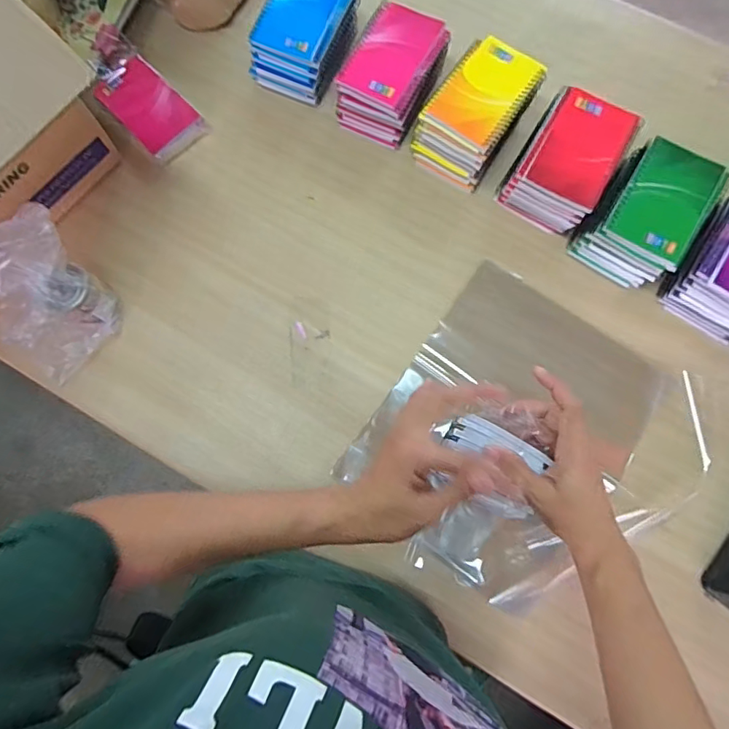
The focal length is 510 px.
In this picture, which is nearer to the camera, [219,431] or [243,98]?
[219,431]

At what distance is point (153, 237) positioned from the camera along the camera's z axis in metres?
0.662

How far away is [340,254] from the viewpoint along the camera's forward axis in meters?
0.651

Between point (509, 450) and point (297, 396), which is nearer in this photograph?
point (509, 450)

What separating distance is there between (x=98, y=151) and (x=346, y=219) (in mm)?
342

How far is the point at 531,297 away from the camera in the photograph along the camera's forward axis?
64.5cm

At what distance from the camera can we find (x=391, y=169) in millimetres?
678

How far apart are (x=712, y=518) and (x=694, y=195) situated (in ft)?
1.200

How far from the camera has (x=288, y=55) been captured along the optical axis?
2.097ft

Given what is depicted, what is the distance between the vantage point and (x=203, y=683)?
215 mm

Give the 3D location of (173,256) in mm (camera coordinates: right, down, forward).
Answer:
(-258, -147, 658)

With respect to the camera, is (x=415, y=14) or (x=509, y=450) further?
(x=415, y=14)

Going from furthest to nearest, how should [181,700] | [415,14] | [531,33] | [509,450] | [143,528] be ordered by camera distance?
[531,33] > [415,14] > [509,450] > [143,528] > [181,700]

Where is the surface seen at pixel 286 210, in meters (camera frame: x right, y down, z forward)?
(-0.105, -0.207, 0.662)

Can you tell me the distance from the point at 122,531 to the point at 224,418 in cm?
24.3

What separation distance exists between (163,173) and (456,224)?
40.9cm

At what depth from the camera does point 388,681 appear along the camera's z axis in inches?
9.97

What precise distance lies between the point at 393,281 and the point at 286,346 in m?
0.160

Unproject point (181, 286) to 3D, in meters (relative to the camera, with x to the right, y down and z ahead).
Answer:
(-0.243, -0.103, 0.647)

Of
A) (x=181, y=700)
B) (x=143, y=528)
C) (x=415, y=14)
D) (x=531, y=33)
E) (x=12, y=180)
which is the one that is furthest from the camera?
(x=531, y=33)

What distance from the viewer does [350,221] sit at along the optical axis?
65.8 centimetres

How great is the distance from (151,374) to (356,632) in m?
0.446

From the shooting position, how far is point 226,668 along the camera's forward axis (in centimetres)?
22.4
